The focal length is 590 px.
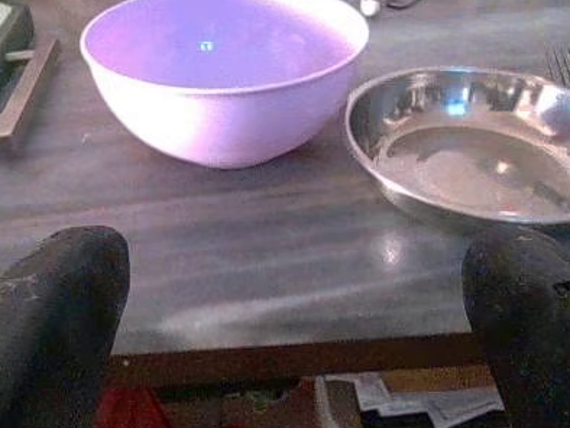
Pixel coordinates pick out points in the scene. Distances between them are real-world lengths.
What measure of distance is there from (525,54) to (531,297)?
0.376 meters

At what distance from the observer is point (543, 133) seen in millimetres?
306

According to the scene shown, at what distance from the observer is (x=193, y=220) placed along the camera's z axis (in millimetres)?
264

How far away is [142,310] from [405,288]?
0.105 meters

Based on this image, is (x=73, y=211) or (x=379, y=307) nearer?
(x=379, y=307)

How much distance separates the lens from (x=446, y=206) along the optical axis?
0.233m

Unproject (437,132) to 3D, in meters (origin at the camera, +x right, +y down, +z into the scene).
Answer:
(0.080, -0.044, 0.313)

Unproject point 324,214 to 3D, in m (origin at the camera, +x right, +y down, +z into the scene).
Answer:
(0.018, 0.000, 0.268)

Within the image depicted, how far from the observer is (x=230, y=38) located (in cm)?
33.8

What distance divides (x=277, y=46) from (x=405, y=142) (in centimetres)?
9.3

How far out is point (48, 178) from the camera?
0.952ft

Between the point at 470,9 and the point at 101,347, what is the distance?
47.2 centimetres

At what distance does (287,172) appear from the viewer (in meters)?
0.291

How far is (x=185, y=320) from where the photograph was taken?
0.221 m

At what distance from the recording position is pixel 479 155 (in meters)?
0.303

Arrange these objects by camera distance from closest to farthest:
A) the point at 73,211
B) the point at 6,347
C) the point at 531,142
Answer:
the point at 6,347, the point at 73,211, the point at 531,142

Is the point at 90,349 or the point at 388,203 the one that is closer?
the point at 90,349

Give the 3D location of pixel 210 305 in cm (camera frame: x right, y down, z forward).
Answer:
(-3.0, 3.6, 22.6)

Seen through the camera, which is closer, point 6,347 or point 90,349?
point 6,347

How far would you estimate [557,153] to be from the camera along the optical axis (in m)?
0.296

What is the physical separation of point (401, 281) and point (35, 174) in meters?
0.190

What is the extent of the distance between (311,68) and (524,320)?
254 mm

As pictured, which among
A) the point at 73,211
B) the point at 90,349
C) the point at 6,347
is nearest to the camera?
the point at 6,347
